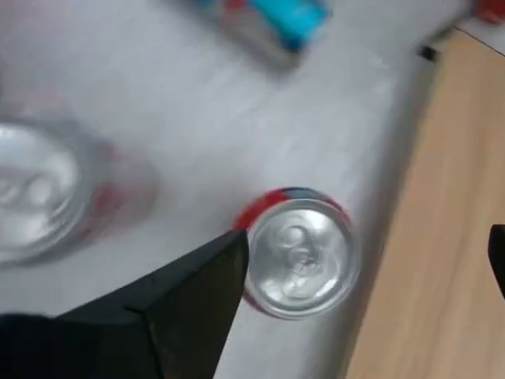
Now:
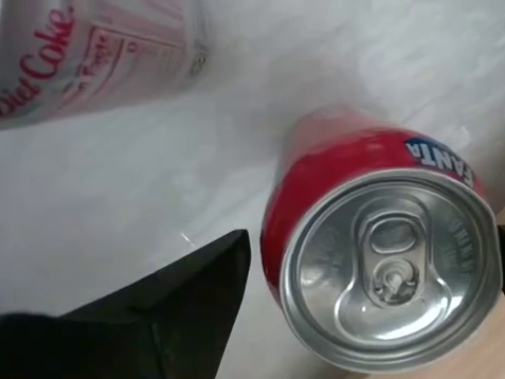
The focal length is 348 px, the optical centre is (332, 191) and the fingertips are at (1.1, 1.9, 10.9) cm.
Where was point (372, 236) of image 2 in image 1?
[282, 240]
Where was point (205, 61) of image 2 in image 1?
[155, 201]
